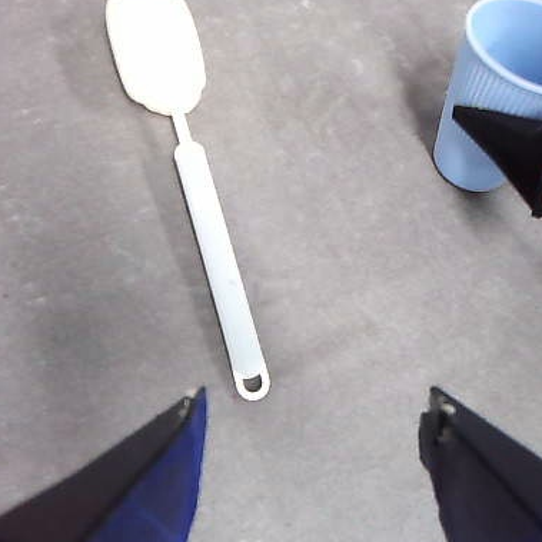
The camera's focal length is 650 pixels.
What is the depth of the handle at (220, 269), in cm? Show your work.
Physical span: about 16.8 cm
Opposite edges: (185, 140), (257, 399)
Span in the image = sqrt((257 - 185)^2 + (399 - 140)^2) = 269 px
Distance = focal length * physical span / span in the image = 650 * 16.8 / 269 = 40.6 cm
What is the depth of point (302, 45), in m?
0.498
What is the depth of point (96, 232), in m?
0.395
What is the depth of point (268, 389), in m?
0.374
